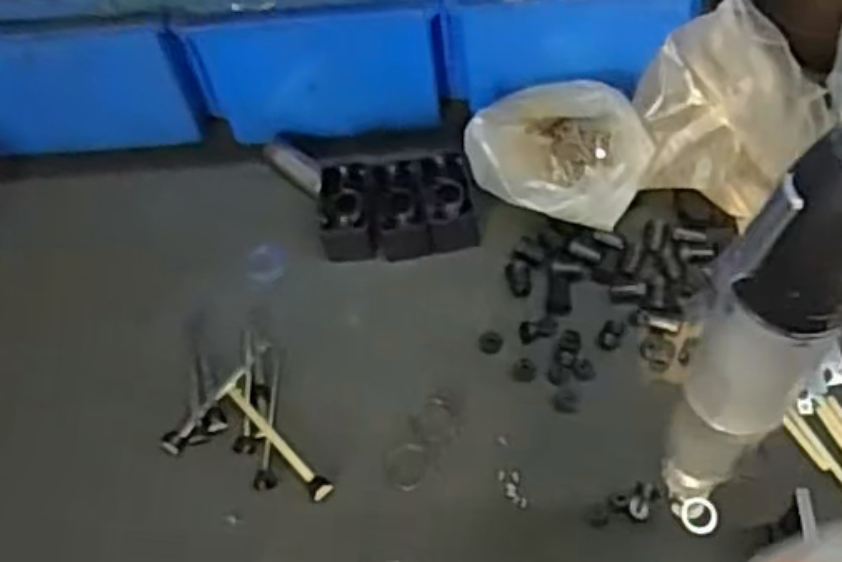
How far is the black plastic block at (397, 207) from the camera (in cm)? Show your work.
Endpoints: (316, 214), (474, 200)
Actual size ≈ 9.4 cm
Size in the image = √((474 - 316)² + (214 - 200)²) = 159 px
Focal length ≈ 1010 px
Distance = focal length × actual size / size in the image = 1010 × 9.4 / 159 = 59.7 cm
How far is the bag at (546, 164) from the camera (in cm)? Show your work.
Endpoints: (463, 148), (654, 148)
Actual size ≈ 11.4 cm
Size in the image = 654 - 463 = 191 px
Distance = focal length × actual size / size in the image = 1010 × 11.4 / 191 = 60.3 cm
